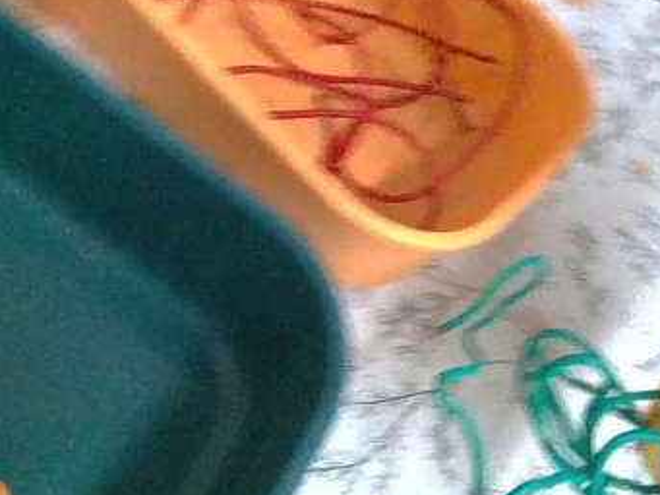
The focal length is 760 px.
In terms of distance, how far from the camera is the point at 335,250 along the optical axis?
0.888 ft

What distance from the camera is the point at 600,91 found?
0.436m

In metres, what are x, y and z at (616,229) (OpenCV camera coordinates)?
(0.149, -0.010, 0.387)

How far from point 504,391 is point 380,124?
0.435 feet

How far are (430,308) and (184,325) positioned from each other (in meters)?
0.106

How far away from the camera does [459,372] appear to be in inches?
12.20

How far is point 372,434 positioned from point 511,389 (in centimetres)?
7.0

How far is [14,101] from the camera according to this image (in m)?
0.248

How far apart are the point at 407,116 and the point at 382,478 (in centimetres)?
17.1

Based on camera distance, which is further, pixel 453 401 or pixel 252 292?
pixel 453 401

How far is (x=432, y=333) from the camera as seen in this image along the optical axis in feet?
1.032

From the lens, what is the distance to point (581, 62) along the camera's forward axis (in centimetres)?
32.9

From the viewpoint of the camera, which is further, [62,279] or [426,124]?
[426,124]

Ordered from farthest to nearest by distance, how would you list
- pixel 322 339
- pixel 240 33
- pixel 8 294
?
pixel 240 33, pixel 8 294, pixel 322 339

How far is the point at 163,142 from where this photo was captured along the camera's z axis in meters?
0.230

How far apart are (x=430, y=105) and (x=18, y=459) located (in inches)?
9.48

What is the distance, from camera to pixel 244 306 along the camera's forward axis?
10.28 inches

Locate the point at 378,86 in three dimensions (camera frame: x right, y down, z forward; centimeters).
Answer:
(2.3, -7.8, 36.1)

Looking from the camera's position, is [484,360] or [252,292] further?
[484,360]

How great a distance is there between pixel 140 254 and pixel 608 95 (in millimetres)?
299

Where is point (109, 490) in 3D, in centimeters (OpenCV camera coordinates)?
(-6.9, 7.6, 23.8)

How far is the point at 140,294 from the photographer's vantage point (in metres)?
0.271

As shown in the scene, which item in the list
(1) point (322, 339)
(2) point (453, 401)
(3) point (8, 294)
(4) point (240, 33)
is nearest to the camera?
(1) point (322, 339)
